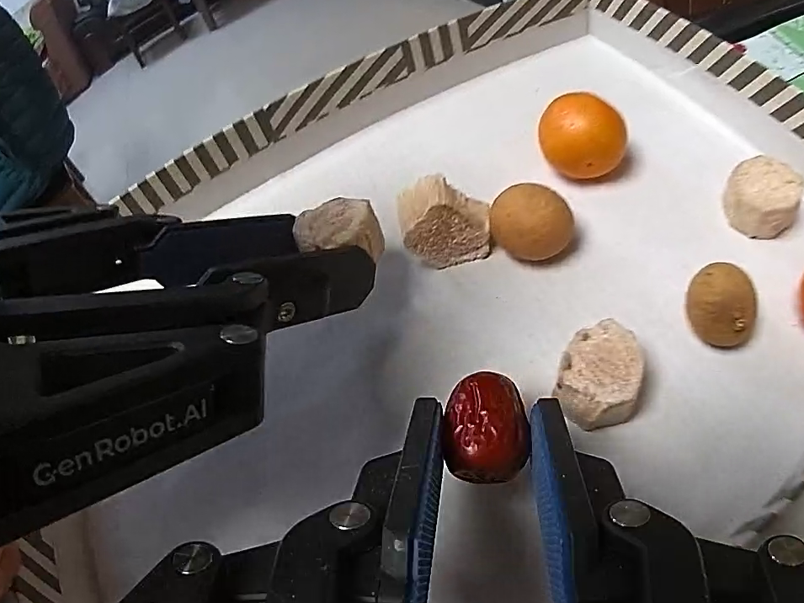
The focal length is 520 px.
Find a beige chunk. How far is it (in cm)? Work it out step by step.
Position in the image: (601, 373)
Edges: (588, 430), (613, 319)
Size in pixels = sqrt((613 - 588)^2 + (430 - 319)^2) = 114 px
Real size ≈ 3.2 cm
Distance from the camera = focal length * real size / size in pixels = 520 * 3.2 / 114 = 14.6 cm
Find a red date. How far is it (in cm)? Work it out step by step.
Position in the image: (486, 428)
Edges: (484, 370), (484, 483)
Size in pixels = 483 - 370 = 113 px
Real size ≈ 2.7 cm
Distance from the camera = focal length * real size / size in pixels = 520 * 2.7 / 113 = 12.4 cm
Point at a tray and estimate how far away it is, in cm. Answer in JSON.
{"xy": [726, 445], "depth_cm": 13.5}
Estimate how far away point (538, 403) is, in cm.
11.9
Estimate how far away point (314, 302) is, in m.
0.130
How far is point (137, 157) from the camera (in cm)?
200.5
